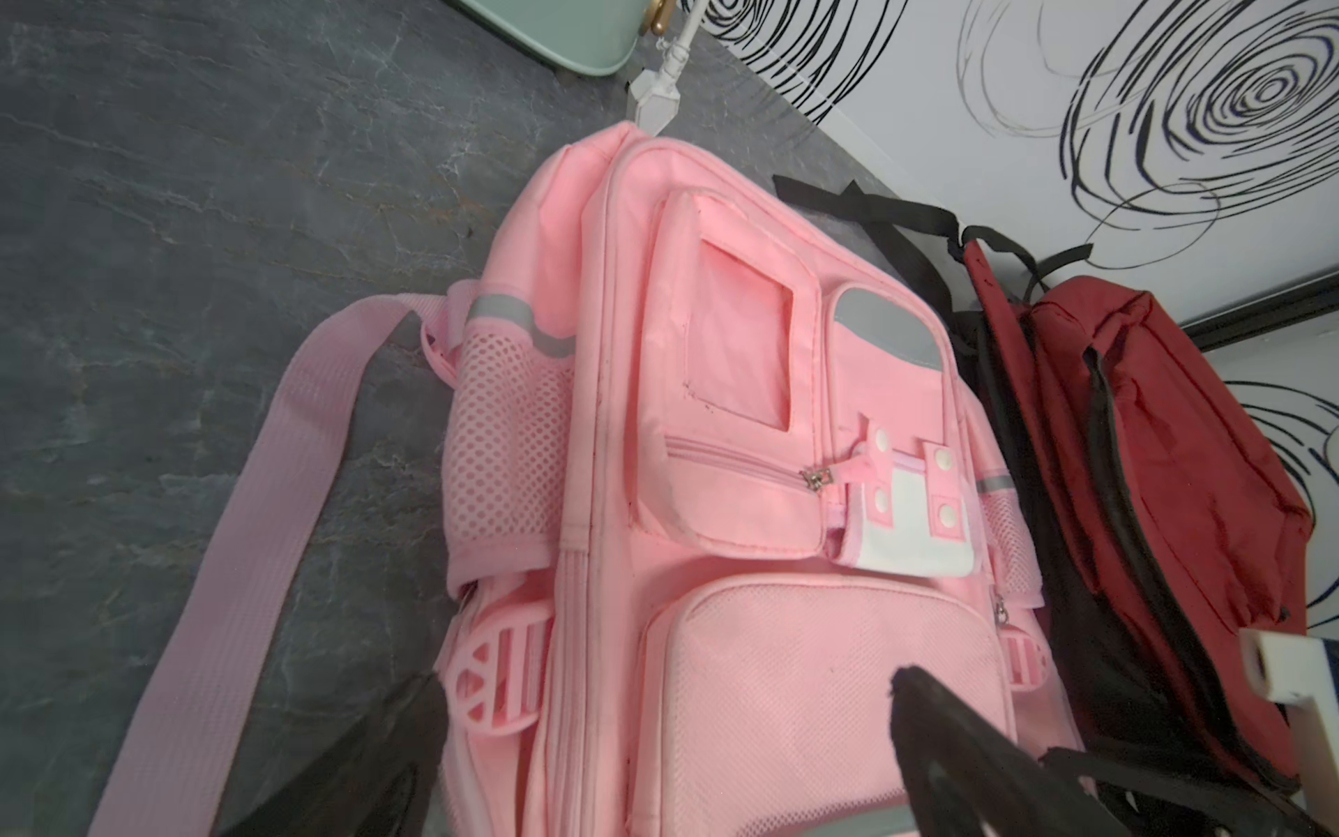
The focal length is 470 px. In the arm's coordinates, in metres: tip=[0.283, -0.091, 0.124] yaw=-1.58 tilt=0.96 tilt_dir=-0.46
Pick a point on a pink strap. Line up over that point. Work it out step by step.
Pink strap: pixel (169, 774)
Where the gripper would land: (559, 663)
Error right in the picture ~ -0.095 m
Error up in the picture ~ -0.027 m
Picture right, in the arm's axes = (cos(yaw), sin(yaw)) = (cos(-1.58), sin(-1.58)) = (-0.009, -1.000)
Picture up, in the arm's axes = (-sin(yaw), cos(yaw)) = (1.000, -0.009)
Move = error right * picture right + error up * picture up = -0.095 * (-0.009, -1.000) + (-0.027) * (1.000, -0.009) = (-0.026, 0.095) m
New position = tip + move = (0.283, -0.091) + (-0.026, 0.095) = (0.257, 0.004) m
Distance to move = sqrt((-0.026)**2 + 0.095**2) = 0.098 m
Lined up already (within 0.02 m)? 0.098 >= 0.02, so no
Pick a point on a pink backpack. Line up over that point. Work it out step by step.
Pink backpack: pixel (736, 530)
Where the gripper would land: (559, 663)
Error right in the picture ~ 0.071 m
Error up in the picture ~ 0.043 m
Picture right, in the arm's axes = (cos(yaw), sin(yaw)) = (cos(-1.58), sin(-1.58)) = (-0.009, -1.000)
Picture up, in the arm's axes = (-sin(yaw), cos(yaw)) = (1.000, -0.009)
Move = error right * picture right + error up * picture up = 0.071 * (-0.009, -1.000) + 0.043 * (1.000, -0.009) = (0.042, -0.071) m
New position = tip + move = (0.283, -0.091) + (0.042, -0.071) = (0.325, -0.162) m
Distance to move = sqrt(0.042**2 + (-0.071)**2) = 0.082 m
Lined up already (within 0.02 m)? 0.082 >= 0.02, so no
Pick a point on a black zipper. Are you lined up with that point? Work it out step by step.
Black zipper: pixel (1104, 443)
Where the gripper would land: (559, 663)
Error right in the picture ~ 0.357 m
Error up in the picture ~ 0.112 m
Picture right, in the arm's axes = (cos(yaw), sin(yaw)) = (cos(-1.58), sin(-1.58)) = (-0.009, -1.000)
Picture up, in the arm's axes = (-sin(yaw), cos(yaw)) = (1.000, -0.009)
Move = error right * picture right + error up * picture up = 0.357 * (-0.009, -1.000) + 0.112 * (1.000, -0.009) = (0.109, -0.358) m
New position = tip + move = (0.283, -0.091) + (0.109, -0.358) = (0.392, -0.449) m
Distance to move = sqrt(0.109**2 + (-0.358)**2) = 0.374 m
Lined up (within 0.02 m)? 0.374 >= 0.02, so no
